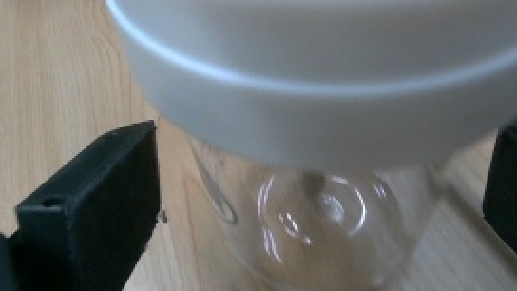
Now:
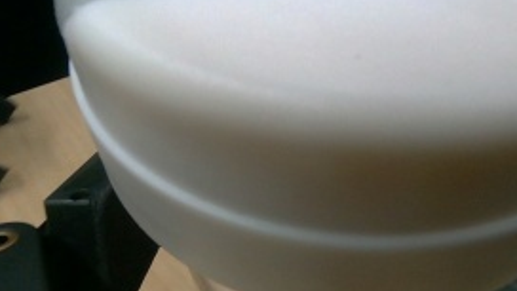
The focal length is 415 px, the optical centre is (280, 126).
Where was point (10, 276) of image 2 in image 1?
on the gripper
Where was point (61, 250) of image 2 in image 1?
on the gripper
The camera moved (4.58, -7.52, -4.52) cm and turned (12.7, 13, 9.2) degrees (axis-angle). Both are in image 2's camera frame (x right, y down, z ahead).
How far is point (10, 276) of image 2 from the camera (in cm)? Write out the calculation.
In image 1: it moves with the camera, so can't triangulate
Depth by eye ~ 5.6 cm
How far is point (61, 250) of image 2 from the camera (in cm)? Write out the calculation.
In image 1: it moves with the camera, so can't triangulate
Depth by eye ~ 6.9 cm
